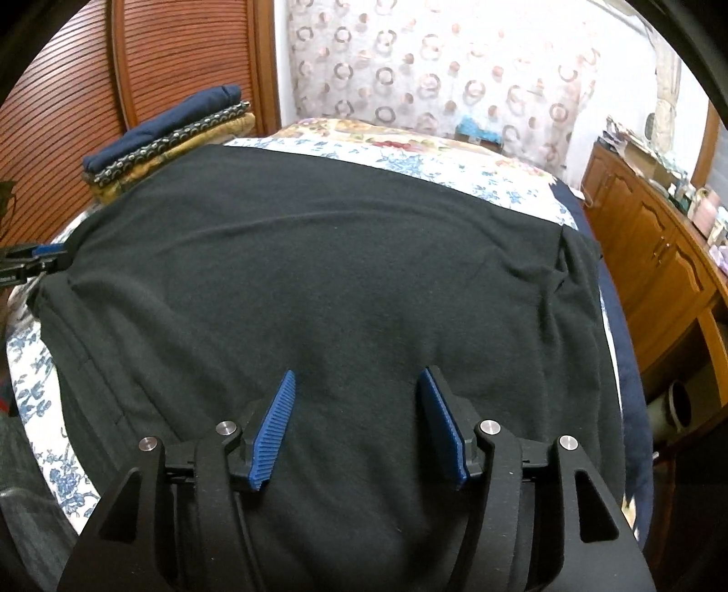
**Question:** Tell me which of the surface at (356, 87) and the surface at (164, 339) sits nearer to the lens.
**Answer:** The surface at (164, 339).

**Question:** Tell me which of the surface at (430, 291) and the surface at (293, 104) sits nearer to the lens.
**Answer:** The surface at (430, 291).

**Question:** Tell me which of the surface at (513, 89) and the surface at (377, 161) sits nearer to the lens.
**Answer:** The surface at (377, 161).

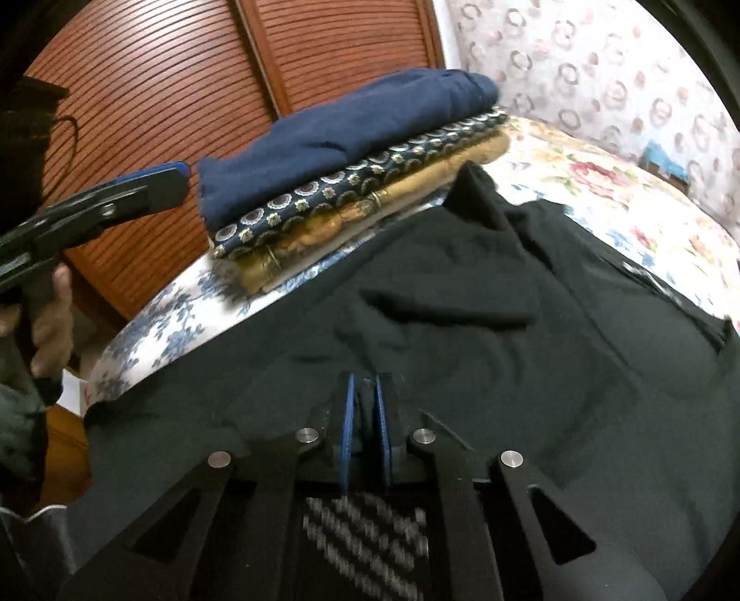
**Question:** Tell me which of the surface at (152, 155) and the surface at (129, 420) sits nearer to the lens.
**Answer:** The surface at (129, 420).

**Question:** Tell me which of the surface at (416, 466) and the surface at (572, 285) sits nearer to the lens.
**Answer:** The surface at (416, 466).

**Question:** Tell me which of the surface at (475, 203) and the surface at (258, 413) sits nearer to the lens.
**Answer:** The surface at (258, 413).

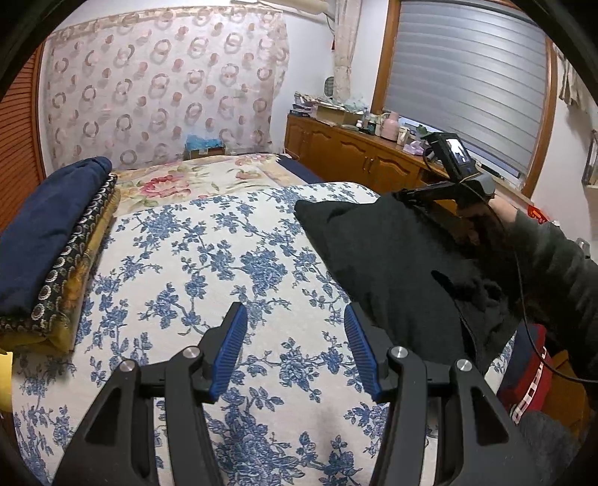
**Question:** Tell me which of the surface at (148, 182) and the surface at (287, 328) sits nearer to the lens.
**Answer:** The surface at (287, 328).

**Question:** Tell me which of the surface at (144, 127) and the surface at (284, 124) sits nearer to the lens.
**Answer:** The surface at (144, 127).

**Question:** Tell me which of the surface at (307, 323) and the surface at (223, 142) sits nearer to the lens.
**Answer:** The surface at (307, 323).

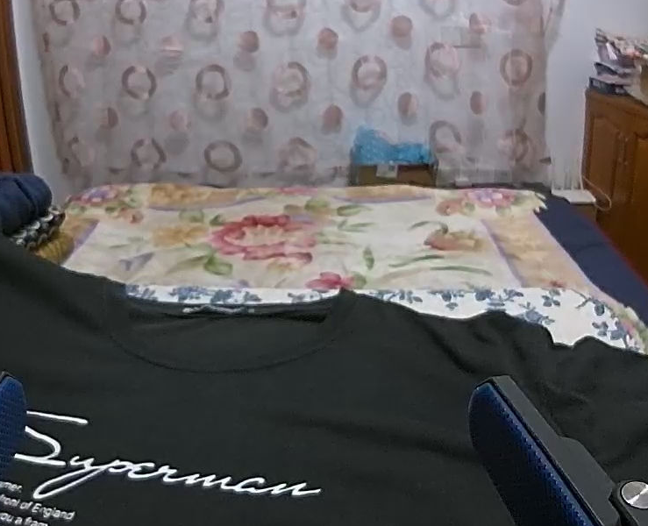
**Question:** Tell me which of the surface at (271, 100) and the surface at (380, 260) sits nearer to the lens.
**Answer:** The surface at (380, 260).

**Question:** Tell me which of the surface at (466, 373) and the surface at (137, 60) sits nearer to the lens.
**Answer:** The surface at (466, 373).

